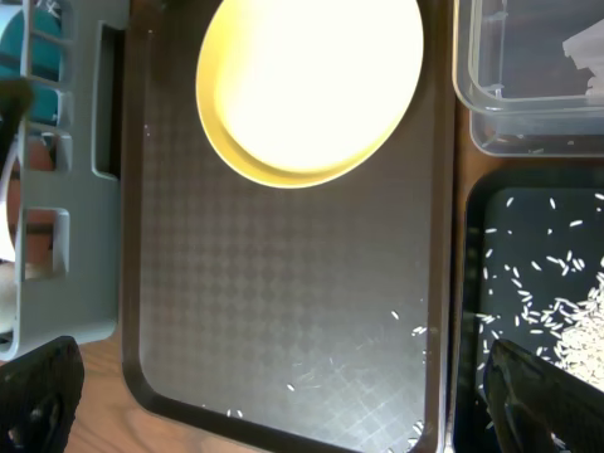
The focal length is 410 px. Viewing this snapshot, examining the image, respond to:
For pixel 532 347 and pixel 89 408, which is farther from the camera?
pixel 89 408

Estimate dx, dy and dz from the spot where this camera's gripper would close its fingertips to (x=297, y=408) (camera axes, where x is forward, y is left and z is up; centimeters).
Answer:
(23.5, -0.2, -11.3)

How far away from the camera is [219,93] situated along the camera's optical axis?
0.350 m

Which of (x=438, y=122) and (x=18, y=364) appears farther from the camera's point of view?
(x=438, y=122)

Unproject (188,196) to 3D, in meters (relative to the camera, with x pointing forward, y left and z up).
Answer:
(0.374, 0.106, 0.027)

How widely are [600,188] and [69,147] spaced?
1.340ft

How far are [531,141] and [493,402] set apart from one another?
0.701 feet

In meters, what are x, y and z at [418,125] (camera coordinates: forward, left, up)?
(0.290, -0.081, 0.071)

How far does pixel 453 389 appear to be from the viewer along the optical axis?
279 mm

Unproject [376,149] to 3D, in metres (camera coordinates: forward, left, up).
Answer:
(0.283, -0.051, 0.053)

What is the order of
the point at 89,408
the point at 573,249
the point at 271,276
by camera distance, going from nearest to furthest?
the point at 573,249, the point at 271,276, the point at 89,408

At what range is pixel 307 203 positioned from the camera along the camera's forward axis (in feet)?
1.066

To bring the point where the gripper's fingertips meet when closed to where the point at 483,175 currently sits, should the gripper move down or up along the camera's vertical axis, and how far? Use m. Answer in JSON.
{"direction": "up", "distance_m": 0.068}

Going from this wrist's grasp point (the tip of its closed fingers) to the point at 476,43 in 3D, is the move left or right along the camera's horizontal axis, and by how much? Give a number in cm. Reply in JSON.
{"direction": "right", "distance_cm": 8.3}

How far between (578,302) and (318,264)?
168 mm

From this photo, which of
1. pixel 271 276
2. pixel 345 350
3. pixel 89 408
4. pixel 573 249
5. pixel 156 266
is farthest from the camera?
pixel 89 408

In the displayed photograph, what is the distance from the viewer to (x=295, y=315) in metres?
0.330

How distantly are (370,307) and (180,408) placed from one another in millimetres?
214

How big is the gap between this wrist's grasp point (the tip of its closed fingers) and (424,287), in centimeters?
21.4

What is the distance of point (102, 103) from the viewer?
0.390 metres

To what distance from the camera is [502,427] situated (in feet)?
0.297

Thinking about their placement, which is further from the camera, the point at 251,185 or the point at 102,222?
the point at 102,222

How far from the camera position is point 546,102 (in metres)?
0.193

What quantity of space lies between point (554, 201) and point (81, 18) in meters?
0.416

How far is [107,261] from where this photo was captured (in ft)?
1.322

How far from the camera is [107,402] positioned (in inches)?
16.63

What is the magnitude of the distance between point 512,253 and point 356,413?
0.160m
